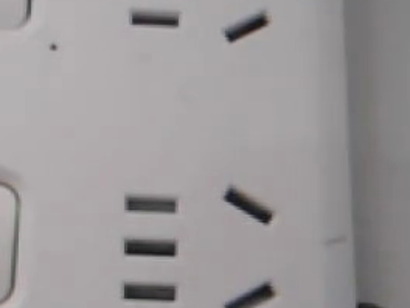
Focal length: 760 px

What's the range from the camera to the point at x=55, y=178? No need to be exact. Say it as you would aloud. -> Ten centimetres
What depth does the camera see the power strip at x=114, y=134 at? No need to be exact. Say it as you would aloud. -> Eleven centimetres
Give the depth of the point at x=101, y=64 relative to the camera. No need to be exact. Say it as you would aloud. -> Eleven centimetres
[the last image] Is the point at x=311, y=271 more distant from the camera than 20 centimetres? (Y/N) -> N
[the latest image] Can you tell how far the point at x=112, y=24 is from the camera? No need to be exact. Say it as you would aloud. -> Eleven centimetres
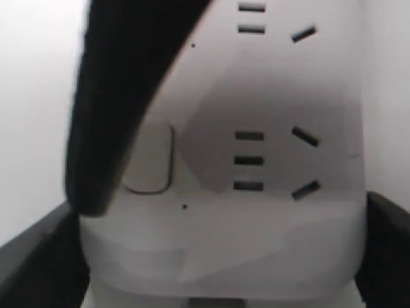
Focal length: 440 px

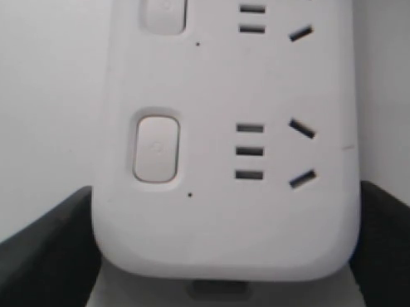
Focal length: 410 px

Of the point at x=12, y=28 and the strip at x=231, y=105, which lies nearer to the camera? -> The strip at x=231, y=105
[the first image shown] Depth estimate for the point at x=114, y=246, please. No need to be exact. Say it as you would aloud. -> Ten centimetres
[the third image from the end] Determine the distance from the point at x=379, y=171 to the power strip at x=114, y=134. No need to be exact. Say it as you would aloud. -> Six centimetres
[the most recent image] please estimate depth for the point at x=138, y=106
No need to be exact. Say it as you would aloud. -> Eleven centimetres
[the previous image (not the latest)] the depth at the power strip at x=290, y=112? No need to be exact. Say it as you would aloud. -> Eleven centimetres
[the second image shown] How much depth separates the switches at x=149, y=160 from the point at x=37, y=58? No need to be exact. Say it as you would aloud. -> Three centimetres
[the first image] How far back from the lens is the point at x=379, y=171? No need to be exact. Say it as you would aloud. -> Fifteen centimetres
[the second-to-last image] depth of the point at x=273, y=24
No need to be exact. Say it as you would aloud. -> Eleven centimetres
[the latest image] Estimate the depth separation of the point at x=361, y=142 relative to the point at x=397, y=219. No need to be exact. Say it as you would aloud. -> Five centimetres
